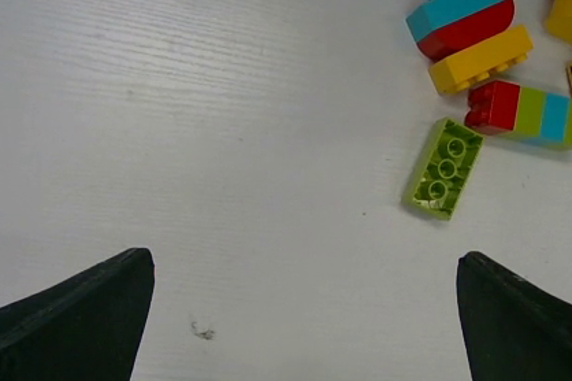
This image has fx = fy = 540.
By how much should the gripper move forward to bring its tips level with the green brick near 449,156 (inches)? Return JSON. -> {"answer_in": 6.7}
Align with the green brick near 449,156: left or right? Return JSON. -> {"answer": "right"}
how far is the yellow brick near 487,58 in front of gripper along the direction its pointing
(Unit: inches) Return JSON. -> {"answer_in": 8.5}
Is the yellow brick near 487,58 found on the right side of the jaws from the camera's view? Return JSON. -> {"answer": true}
